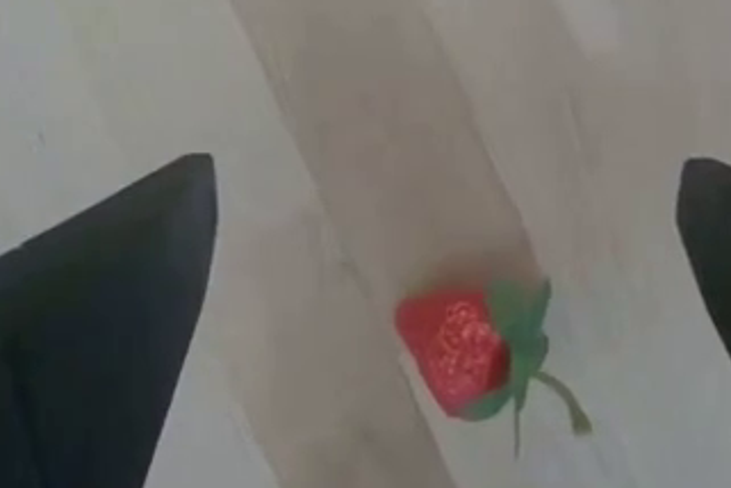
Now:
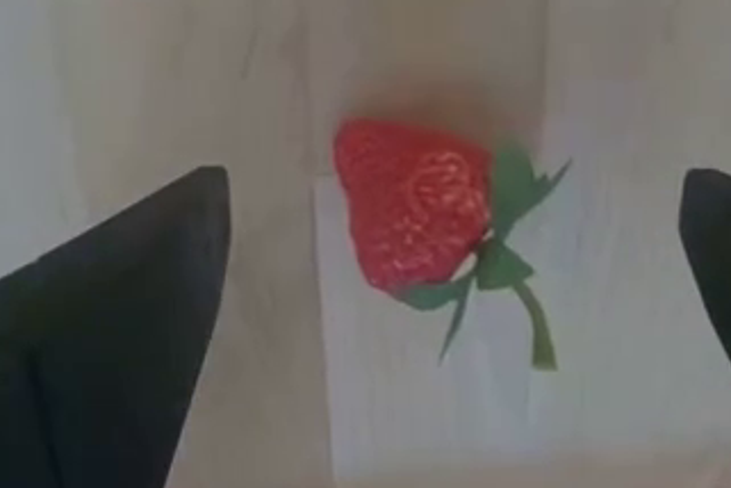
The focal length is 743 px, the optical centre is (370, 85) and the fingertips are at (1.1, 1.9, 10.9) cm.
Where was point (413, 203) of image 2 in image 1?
[445, 345]
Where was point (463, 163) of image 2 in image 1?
[469, 306]
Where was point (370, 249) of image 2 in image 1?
[436, 388]
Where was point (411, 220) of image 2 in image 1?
[448, 357]
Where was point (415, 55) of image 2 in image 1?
[426, 243]
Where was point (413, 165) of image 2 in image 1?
[441, 319]
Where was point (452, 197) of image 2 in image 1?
[467, 332]
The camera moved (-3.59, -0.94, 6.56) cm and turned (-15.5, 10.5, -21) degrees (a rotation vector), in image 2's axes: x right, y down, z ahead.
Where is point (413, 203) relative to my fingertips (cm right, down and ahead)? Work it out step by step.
Same point in image 1: (445, 345)
Lens distortion: small
With the camera's turn undone = (445, 345) rotated by (15.5, -10.5, 21) degrees = (252, 124)
Shift in x = 252 - 413 = -161 px
Pixels from centre = 252 - 370 = -118 px
Depth = (focal length * move right - pixels from centre * move ahead) / shift = (743 * (-3.59) - (-118) * 6.56) / (-161) = (-2667.37 - (-774.08)) / (-161) = -1893.29 / (-161) = 11.8 cm
Right of the camera = (x - centre x) * depth / focal length = (413 - 370) * 11.8 / 743 = 0.7 cm
Down from the camera = (y - centre y) * depth / focal length = (203 - 85) * 11.8 / 743 = 1.9 cm
Offset = (right, down, depth) - fingertips = (0.7, 1.9, 11.8) - (1.1, 1.9, 10.9) = (-0.4, 0.0, 0.9) cm
Would closing now pinch that exact spot? maybe
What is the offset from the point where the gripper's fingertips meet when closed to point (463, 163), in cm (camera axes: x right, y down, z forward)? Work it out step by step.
Same point in image 1: (469, 306)
Lens distortion: small
With the camera's turn undone = (469, 306) rotated by (15.5, -10.5, 21) degrees = (287, 98)
Shift in x = 287 - 463 = -176 px
Pixels from centre = 287 - 370 = -83 px
Depth = (focal length * move right - pixels from centre * move ahead) / shift = (743 * (-3.59) - (-83) * 6.56) / (-176) = (-2667.37 - (-544.48)) / (-176) = -2122.89 / (-176) = 12.1 cm
Right of the camera = (x - centre x) * depth / focal length = (463 - 370) * 12.1 / 743 = 1.5 cm
Down from the camera = (y - centre y) * depth / focal length = (163 - 85) * 12.1 / 743 = 1.3 cm
Offset = (right, down, depth) - fingertips = (1.5, 1.3, 12.1) - (1.1, 1.9, 10.9) = (0.4, -0.6, 1.2) cm
Would closing now pinch that exact spot? maybe
